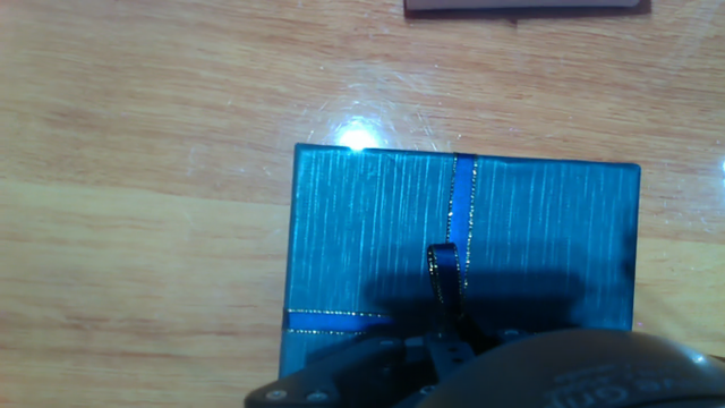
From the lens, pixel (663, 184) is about 32.9 centimeters away.
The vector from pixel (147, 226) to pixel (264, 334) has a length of 10.1 centimeters.
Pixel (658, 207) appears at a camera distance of 32.8 centimeters.
